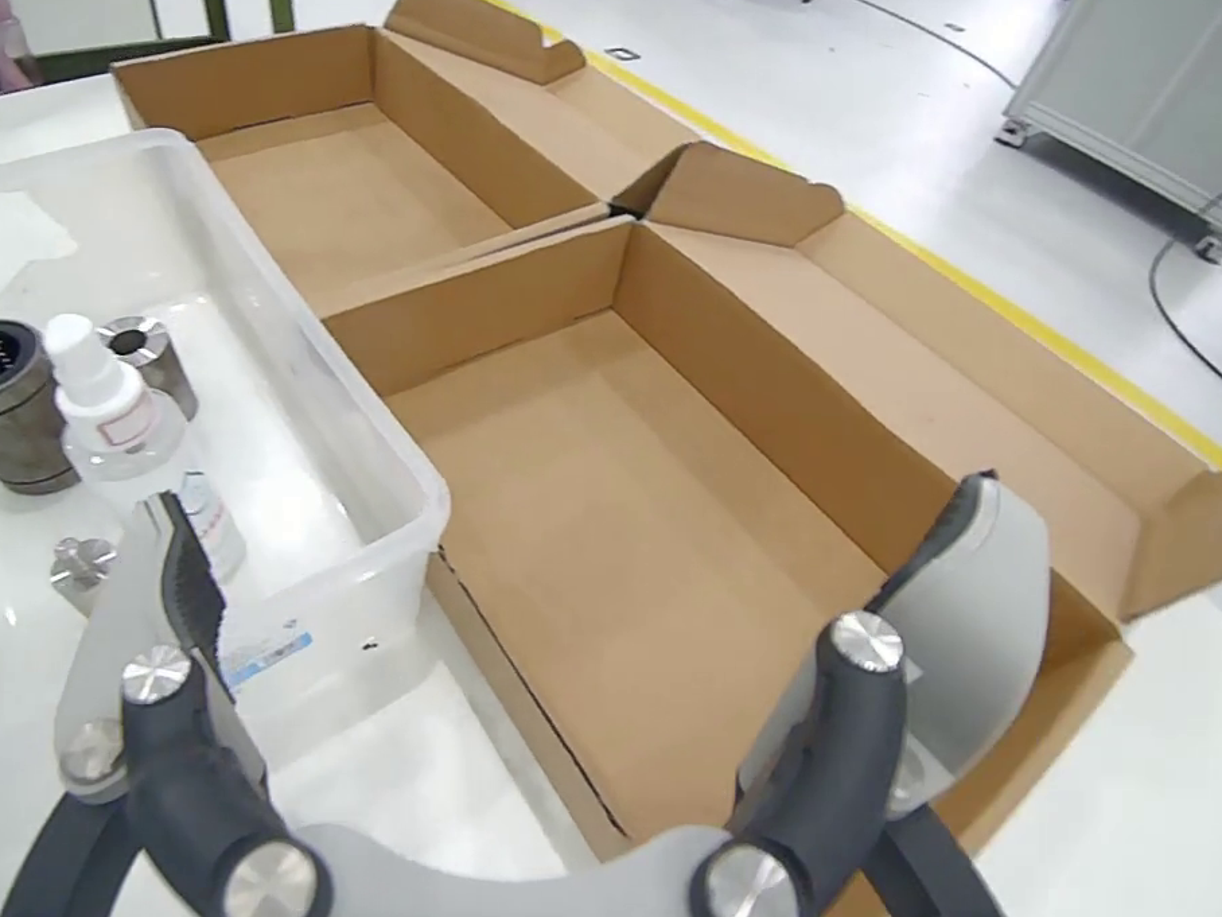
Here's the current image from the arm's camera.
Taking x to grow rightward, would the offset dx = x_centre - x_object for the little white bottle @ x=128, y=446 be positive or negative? positive
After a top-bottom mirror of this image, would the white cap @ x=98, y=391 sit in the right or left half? left
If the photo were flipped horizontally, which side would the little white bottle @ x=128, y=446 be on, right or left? right
